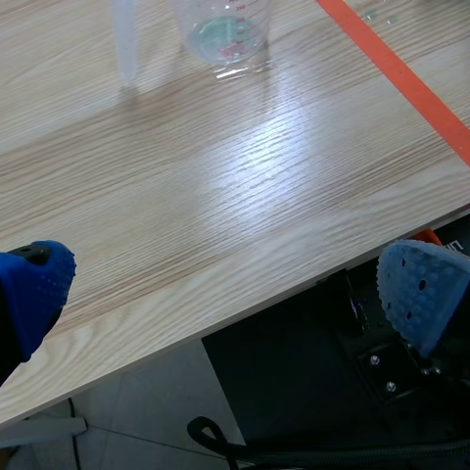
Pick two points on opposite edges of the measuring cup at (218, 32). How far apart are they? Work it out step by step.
Physical size ≈ 7.1 cm
Edges: (180, 32), (267, 32)
Apparent size = 267 - 180 = 87 px
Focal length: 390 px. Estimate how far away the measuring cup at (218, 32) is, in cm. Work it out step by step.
Depth = focal length * physical size / apparent size = 390 * 7.1 / 87 = 31.8 cm
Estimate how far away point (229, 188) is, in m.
0.28
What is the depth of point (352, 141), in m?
0.28
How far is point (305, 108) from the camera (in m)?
0.30
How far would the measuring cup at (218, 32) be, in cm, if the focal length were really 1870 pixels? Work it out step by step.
Depth = focal length * physical size / apparent size = 1870 * 7.1 / 87 = 152.6 cm
